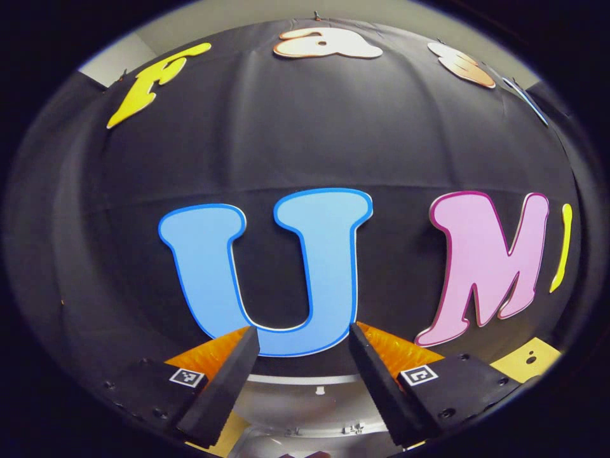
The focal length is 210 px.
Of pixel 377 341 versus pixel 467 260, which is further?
pixel 467 260

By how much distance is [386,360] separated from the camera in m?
0.080

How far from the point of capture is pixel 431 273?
0.256m

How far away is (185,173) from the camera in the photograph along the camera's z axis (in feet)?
0.913

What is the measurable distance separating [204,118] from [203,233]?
0.228m

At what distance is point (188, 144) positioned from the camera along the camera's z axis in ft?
0.910

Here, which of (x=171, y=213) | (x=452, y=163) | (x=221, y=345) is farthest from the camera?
(x=171, y=213)

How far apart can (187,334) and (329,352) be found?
27.7 cm

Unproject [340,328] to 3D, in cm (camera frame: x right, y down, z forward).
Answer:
(5.4, 17.3, 27.5)

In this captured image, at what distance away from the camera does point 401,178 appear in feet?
0.831

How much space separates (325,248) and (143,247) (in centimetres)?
33.0

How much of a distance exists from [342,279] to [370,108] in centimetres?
29.7

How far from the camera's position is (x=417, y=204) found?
0.253 metres

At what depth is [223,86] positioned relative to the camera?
0.272m

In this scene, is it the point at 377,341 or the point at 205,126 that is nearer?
the point at 377,341

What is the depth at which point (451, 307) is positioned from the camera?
25.1cm

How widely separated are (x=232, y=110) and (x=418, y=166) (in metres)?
0.311

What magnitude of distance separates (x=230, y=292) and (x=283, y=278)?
0.089 meters

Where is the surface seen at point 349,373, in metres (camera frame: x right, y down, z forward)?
(0.085, 0.313, 0.289)

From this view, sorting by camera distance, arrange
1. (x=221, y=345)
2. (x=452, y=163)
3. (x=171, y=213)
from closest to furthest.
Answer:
(x=221, y=345)
(x=452, y=163)
(x=171, y=213)

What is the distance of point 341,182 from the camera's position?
261mm

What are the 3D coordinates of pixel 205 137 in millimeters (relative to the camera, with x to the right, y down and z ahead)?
(-163, -173, 275)

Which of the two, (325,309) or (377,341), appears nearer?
(377,341)
